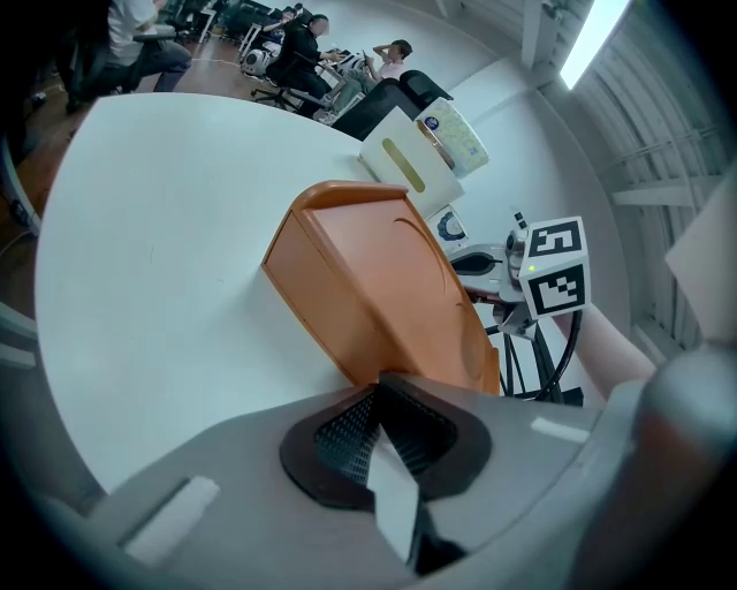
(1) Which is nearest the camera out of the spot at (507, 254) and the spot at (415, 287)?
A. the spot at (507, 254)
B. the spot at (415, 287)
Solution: B. the spot at (415, 287)
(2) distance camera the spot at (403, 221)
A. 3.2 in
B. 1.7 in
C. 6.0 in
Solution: C. 6.0 in
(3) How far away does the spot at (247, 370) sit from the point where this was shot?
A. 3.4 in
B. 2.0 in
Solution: A. 3.4 in
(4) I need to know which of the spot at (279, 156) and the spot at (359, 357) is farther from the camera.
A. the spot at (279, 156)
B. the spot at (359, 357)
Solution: A. the spot at (279, 156)
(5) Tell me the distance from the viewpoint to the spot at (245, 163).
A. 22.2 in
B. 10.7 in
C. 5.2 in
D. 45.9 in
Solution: C. 5.2 in
